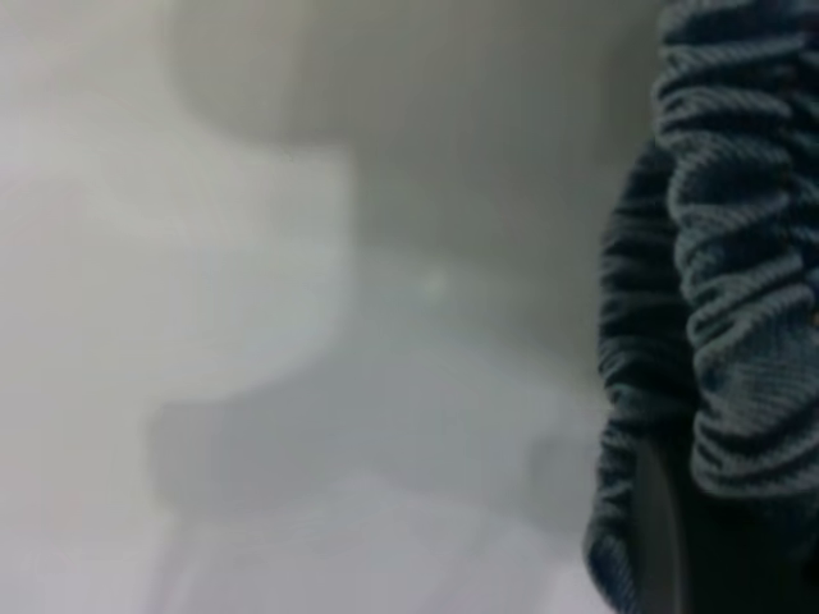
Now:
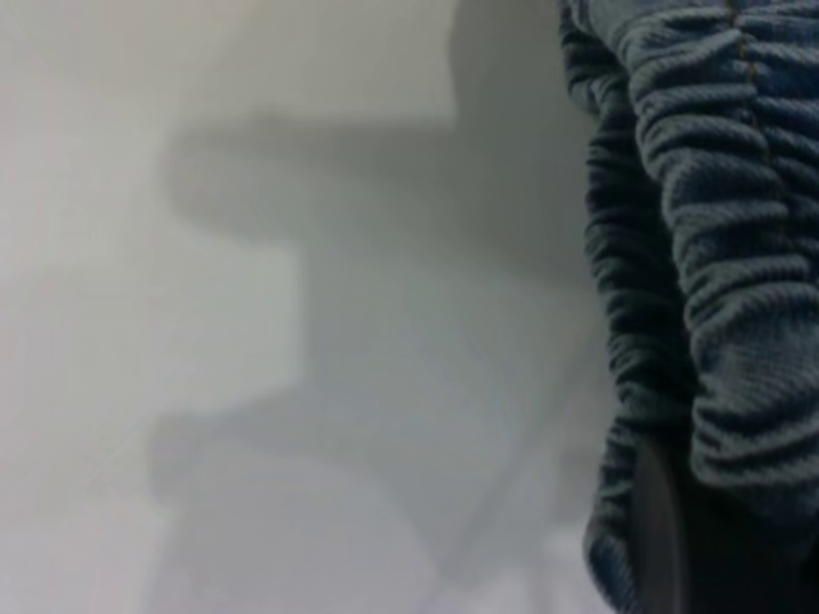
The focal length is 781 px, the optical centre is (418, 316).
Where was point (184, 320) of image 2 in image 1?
[176, 233]
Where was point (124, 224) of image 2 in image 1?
[92, 103]
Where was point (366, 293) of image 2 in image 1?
[411, 201]
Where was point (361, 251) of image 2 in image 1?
[405, 144]
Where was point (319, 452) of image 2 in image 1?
[349, 402]
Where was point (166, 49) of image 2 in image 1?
out of view
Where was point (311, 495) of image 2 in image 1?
[339, 454]
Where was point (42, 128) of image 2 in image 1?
out of view
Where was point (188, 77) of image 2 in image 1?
out of view
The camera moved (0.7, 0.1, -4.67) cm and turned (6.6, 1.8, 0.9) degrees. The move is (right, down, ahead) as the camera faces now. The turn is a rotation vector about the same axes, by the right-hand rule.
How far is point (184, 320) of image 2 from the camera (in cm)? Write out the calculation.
Match in image 1: (176, 233)
Lens distortion: small
With the camera's turn undone = (176, 233) rotated by (-6.6, -1.8, -0.9) degrees = (150, 327)
Shift in x = 150 - 184 = -34 px
Pixels from centre = 150 - 418 = -268 px
Depth = (focal length * move right - pixels from centre * move ahead) / shift = (781 * 0.7 - (-268) * (-4.67)) / (-34) = (546.7 - 1251.56) / (-34) = -704.86 / (-34) = 20.7 cm
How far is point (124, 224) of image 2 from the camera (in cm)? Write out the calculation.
Match in image 1: (92, 103)
Lens distortion: small
With the camera's turn undone = (92, 103) rotated by (-6.6, -1.8, -0.9) degrees = (68, 200)
Shift in x = 68 - 124 = -56 px
Pixels from centre = 68 - 418 = -350 px
Depth = (focal length * move right - pixels from centre * move ahead) / shift = (781 * 0.7 - (-350) * (-4.67)) / (-56) = (546.7 - 1634.5) / (-56) = -1087.8 / (-56) = 19.4 cm
